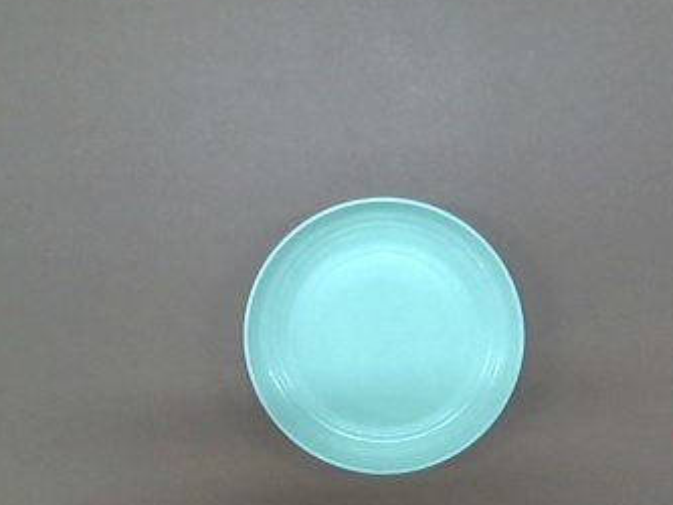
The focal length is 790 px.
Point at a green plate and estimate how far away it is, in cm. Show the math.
Position in the image: (382, 314)
Edges: (245, 336), (524, 336)
Apparent span = 524 − 245 = 279 px
Real span ≈ 19.7 cm
Distance from the camera = focal length × real span ÷ apparent span = 790 × 19.7 ÷ 279 = 55.8 cm
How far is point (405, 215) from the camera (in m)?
0.549
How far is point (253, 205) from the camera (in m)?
0.564
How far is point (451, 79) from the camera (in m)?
0.553
